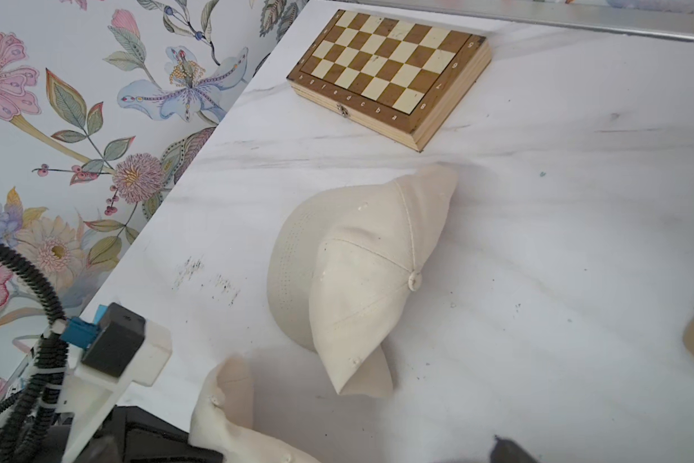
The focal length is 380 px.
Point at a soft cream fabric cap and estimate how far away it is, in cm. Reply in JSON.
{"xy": [354, 247], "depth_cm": 28.7}
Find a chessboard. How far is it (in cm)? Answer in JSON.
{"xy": [388, 71], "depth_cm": 43.1}
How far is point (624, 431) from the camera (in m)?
0.24
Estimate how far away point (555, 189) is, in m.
0.32
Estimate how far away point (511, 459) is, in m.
0.09
